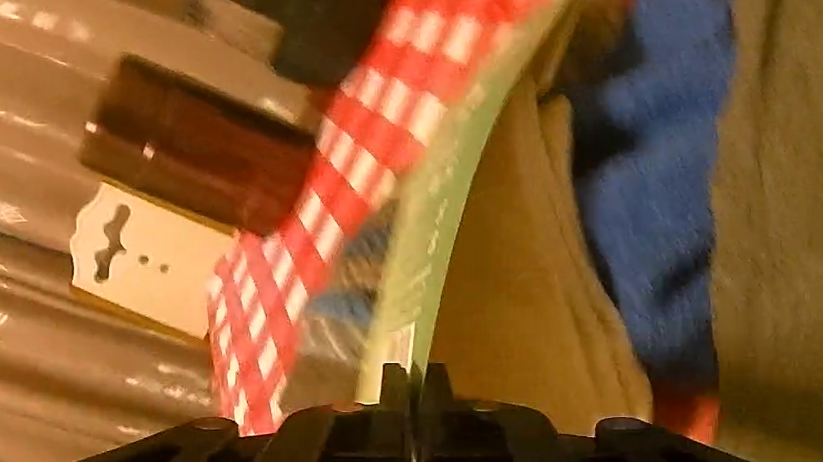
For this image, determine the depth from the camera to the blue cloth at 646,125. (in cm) 18.1 centimetres
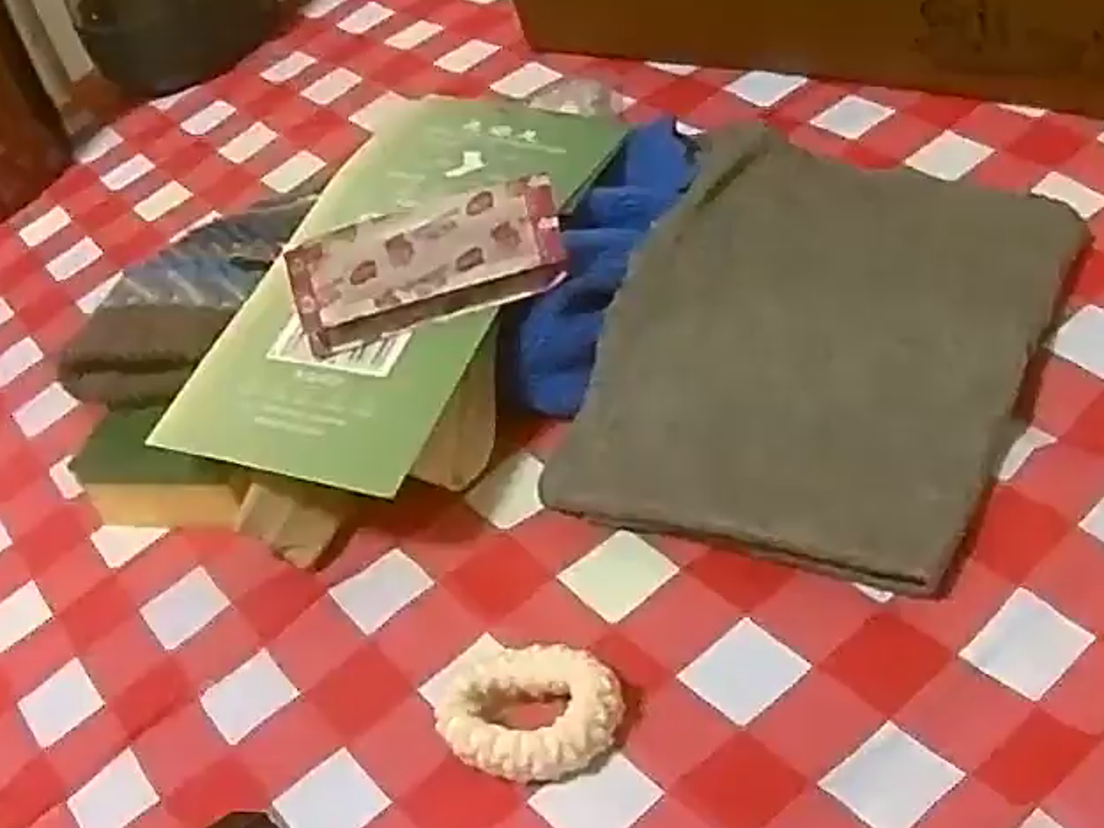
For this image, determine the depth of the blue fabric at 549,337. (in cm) 43.6 centimetres
